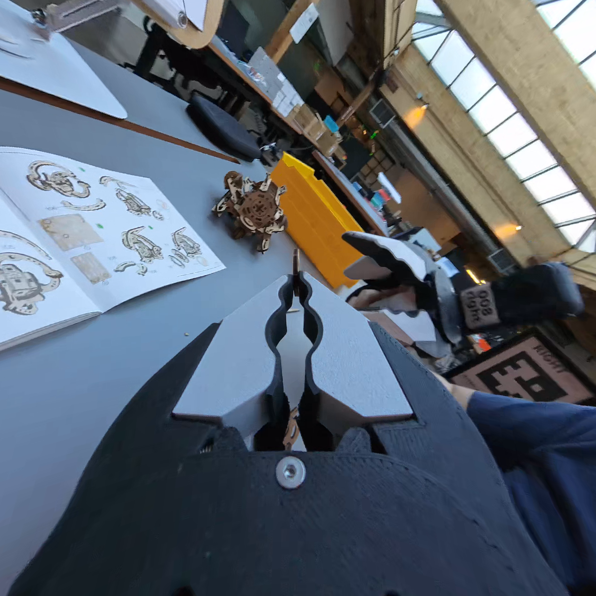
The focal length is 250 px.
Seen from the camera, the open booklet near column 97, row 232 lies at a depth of 7.6 inches.
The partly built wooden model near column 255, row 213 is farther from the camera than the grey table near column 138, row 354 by 7.2 inches.
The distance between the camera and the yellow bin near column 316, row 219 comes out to 19.9 inches.
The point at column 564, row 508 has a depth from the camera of 9.9 inches.
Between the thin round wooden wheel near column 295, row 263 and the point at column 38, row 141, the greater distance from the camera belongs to the point at column 38, row 141.
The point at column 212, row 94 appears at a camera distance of 134.1 inches.
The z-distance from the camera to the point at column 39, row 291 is 5.7 inches.
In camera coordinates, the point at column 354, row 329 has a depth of 3.6 inches.
